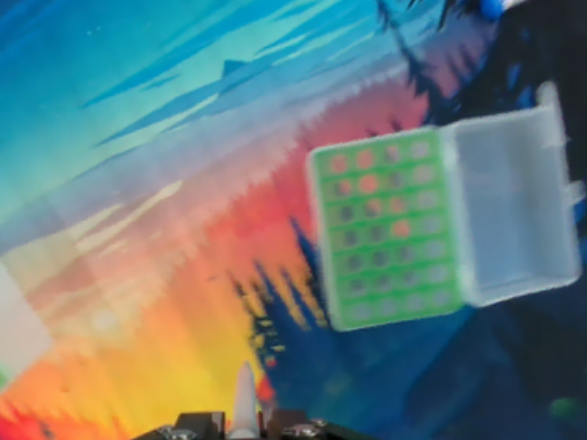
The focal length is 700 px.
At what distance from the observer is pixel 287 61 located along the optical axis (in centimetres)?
60.3

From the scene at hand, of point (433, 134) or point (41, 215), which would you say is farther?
point (41, 215)

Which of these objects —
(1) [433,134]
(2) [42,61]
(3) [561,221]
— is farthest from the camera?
(2) [42,61]

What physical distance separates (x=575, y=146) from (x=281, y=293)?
11.01 inches

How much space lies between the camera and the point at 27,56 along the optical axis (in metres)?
0.592

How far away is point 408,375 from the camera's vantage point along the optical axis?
621 millimetres

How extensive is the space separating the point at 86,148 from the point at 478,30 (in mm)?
348

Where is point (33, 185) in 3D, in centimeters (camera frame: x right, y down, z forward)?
(-22.4, -3.0, 59.7)

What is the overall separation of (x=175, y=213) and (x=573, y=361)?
1.214 feet

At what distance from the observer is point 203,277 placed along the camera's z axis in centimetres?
60.8

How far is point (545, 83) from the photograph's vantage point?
2.013ft

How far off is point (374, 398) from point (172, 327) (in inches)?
7.43

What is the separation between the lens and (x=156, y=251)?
605mm

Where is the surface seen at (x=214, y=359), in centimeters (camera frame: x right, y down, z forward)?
(-7.0, 12.3, 61.2)

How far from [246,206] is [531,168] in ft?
0.753

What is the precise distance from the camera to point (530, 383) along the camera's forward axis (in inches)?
24.70

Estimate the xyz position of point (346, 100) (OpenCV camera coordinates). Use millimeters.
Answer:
(45, -102, 607)

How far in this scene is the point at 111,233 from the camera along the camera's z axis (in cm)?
60.2

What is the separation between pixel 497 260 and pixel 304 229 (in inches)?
6.26

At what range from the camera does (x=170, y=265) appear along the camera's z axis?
60.6cm

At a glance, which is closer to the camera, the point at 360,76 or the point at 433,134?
the point at 433,134

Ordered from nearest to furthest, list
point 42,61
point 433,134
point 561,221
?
point 433,134 → point 561,221 → point 42,61
